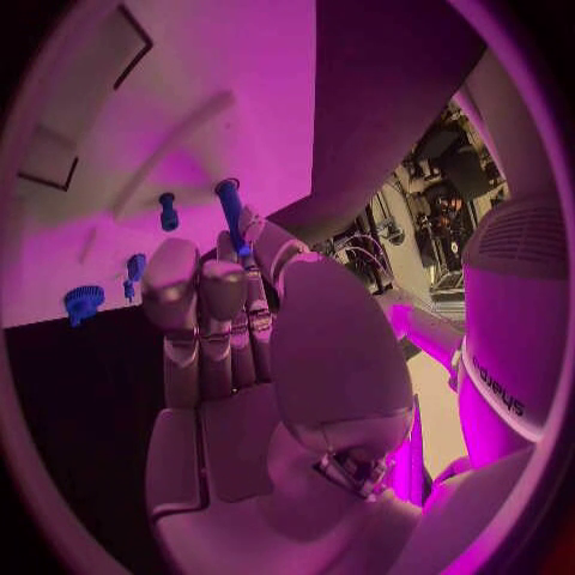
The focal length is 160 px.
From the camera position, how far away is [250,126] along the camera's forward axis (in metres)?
0.084

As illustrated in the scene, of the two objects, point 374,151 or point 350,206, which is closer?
point 374,151

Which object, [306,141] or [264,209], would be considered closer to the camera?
[306,141]

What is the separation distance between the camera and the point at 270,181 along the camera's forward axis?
0.493 feet

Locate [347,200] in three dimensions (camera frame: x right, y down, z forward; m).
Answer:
(0.139, -0.149, 0.311)

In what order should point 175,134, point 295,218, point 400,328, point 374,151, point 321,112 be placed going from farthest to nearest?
point 400,328 → point 295,218 → point 374,151 → point 321,112 → point 175,134

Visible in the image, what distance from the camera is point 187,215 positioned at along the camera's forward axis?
4.96 inches

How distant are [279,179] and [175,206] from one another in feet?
0.337

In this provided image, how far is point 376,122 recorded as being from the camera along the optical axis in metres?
0.118

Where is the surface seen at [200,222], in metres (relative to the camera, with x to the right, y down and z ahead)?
(-0.086, -0.054, 0.149)

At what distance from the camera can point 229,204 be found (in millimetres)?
113

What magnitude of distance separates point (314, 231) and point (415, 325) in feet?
1.199

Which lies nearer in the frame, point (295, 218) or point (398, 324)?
point (295, 218)

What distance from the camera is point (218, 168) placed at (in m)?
0.100

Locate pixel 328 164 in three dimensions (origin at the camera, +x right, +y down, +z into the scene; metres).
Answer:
(0.054, -0.118, 0.168)

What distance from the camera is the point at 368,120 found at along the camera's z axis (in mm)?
113

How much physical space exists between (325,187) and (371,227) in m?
0.469

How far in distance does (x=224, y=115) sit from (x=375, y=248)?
2.072 feet

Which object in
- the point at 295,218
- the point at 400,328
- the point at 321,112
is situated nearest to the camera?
the point at 321,112

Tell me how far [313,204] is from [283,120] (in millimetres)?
178

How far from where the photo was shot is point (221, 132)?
0.076 m

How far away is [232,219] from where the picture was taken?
4.43 inches
